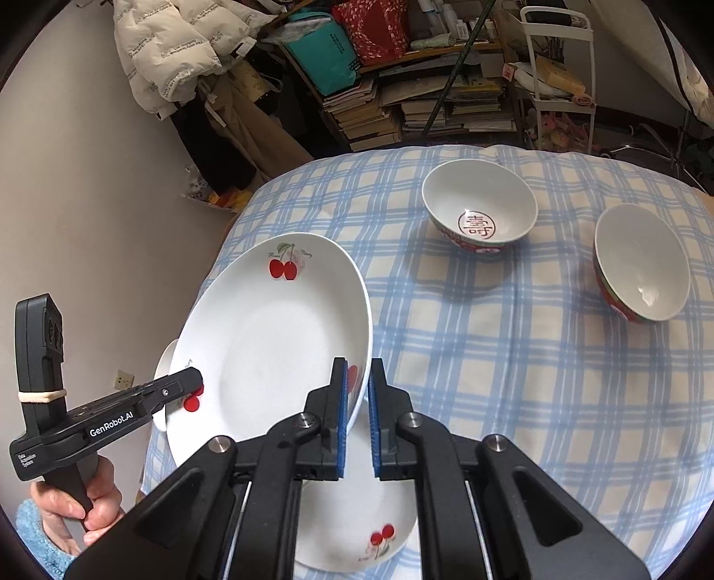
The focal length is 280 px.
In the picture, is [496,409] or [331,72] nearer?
[496,409]

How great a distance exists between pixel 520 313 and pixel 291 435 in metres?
0.209

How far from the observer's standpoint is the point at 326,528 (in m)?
0.191

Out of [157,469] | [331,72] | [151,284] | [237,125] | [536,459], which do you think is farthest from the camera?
[151,284]

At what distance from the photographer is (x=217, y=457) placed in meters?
0.060

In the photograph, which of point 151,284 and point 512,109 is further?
point 151,284

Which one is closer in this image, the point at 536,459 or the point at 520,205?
the point at 536,459

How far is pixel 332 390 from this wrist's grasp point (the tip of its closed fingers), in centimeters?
3.4

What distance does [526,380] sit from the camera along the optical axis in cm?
18.2

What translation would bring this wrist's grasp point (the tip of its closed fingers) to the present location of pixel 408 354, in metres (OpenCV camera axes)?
(0.045, 0.015, 0.107)

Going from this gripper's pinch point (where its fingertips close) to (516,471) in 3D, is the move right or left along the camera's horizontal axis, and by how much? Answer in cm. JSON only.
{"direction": "right", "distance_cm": 4.1}

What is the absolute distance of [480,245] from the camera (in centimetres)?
21.2

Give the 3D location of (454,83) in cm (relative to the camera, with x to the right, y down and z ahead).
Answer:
(32.1, -69.0, 65.4)

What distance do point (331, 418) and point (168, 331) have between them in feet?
4.149

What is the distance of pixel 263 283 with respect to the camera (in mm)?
202

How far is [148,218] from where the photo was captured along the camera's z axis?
0.866 m

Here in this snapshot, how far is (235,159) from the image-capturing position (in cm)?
89.2

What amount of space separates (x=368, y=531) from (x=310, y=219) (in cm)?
39.6

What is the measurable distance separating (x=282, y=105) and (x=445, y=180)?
960mm

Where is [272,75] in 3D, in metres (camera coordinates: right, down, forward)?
(-0.325, -0.857, 0.775)

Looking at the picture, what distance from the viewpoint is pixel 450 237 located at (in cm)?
22.7

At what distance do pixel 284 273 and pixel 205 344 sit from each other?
0.301 feet

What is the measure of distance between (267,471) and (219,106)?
1.064m

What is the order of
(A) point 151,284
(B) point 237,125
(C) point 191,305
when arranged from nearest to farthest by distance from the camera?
1. (B) point 237,125
2. (A) point 151,284
3. (C) point 191,305

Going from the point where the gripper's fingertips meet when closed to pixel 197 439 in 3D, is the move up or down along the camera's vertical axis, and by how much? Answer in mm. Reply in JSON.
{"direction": "down", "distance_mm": 67}

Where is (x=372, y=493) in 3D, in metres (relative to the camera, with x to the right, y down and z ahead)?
(0.014, 0.172, 0.195)

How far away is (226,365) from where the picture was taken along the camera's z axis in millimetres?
195
